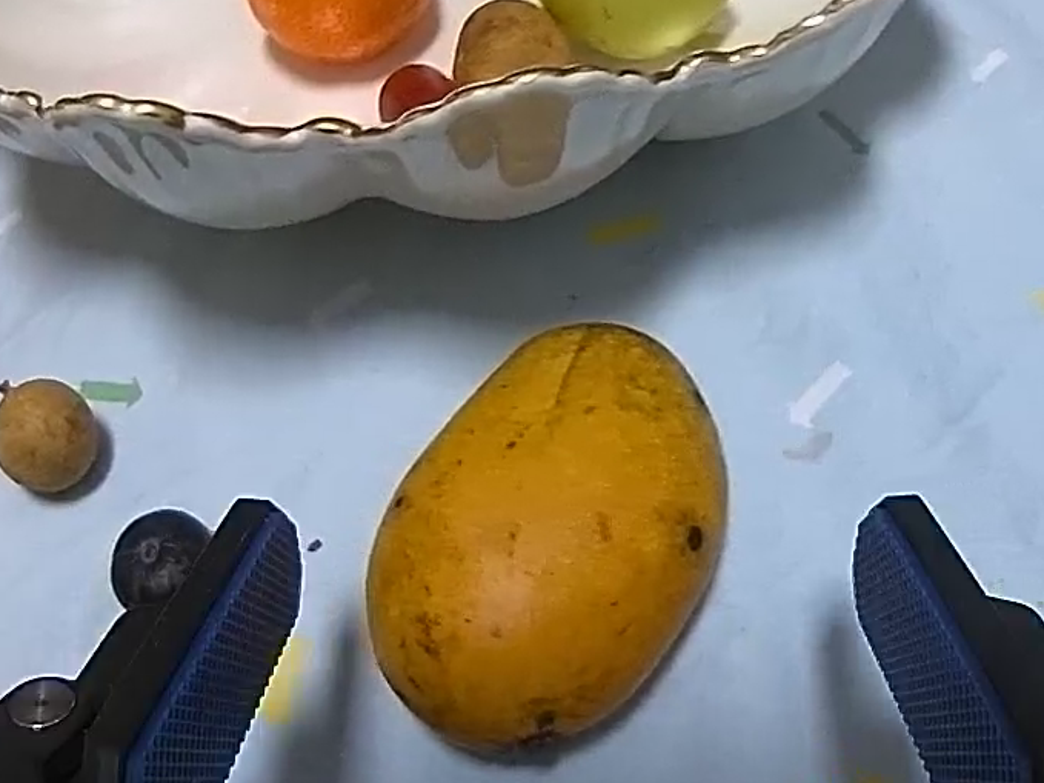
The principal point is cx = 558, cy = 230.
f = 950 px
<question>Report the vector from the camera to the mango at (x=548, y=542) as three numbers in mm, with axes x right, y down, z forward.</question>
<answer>(-4, 39, 126)</answer>
